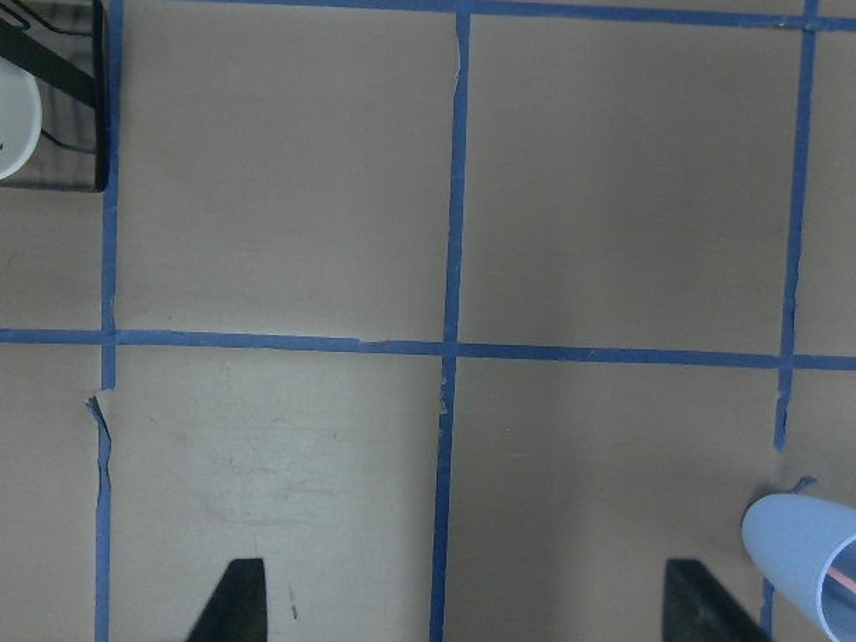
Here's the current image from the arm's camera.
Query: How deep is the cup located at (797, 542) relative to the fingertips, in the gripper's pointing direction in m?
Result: 0.227
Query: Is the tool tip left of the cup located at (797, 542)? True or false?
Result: True
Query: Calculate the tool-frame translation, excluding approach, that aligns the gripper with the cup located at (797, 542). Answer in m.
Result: 0.221 right; 0.091 down
